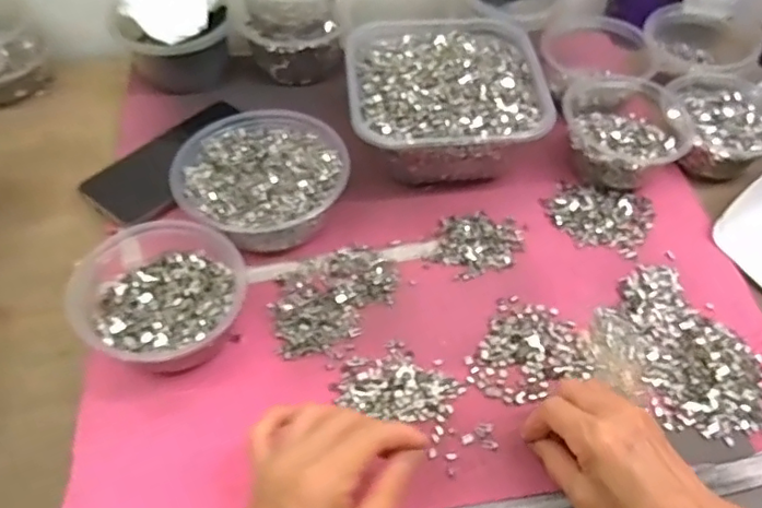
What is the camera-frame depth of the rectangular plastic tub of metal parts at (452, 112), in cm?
59.5
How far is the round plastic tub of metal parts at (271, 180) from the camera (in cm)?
53.4
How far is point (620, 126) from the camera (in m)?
0.569
